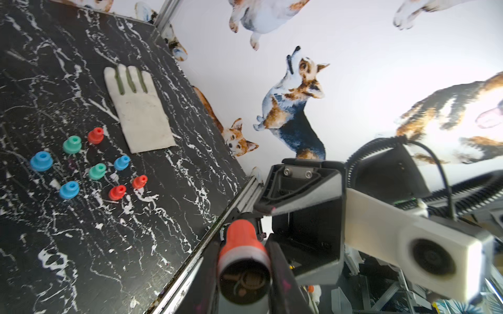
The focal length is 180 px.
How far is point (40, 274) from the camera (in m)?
0.27
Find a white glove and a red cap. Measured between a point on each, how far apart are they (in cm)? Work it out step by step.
White glove: pixel (138, 107), depth ~ 49.4 cm
Red cap: pixel (95, 136), depth ~ 37.2 cm
Gap in the image plane ~ 9.0 cm
Depth gap = 49.4 - 37.2 = 12.2 cm
Total distance = sqrt(gap in the image plane**2 + depth gap**2) = sqrt(9.0**2 + 12.2**2) = 15.2 cm
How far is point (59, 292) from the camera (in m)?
0.28
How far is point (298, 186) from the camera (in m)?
0.16
